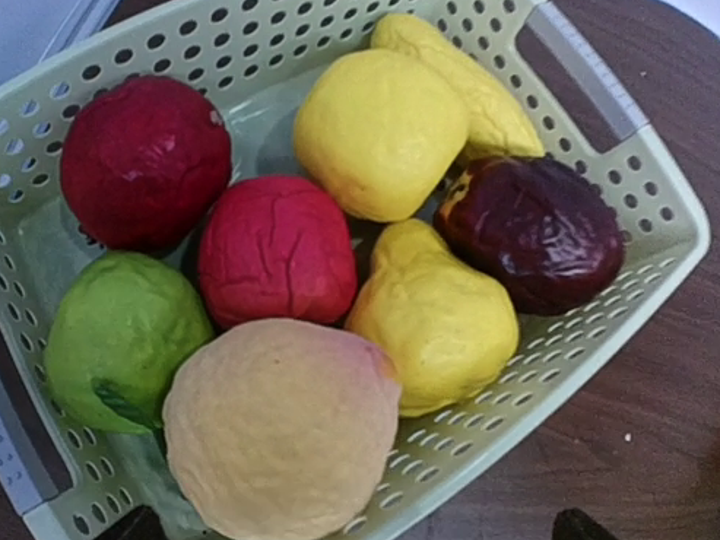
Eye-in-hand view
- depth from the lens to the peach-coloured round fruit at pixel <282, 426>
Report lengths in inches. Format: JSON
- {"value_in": 5.0}
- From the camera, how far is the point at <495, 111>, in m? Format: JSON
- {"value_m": 0.229}
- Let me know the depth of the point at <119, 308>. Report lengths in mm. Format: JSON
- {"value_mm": 151}
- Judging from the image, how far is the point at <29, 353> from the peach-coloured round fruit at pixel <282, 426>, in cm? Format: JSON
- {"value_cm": 11.6}
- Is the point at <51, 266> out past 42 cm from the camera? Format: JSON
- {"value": false}
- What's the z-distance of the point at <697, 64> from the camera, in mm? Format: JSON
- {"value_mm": 360}
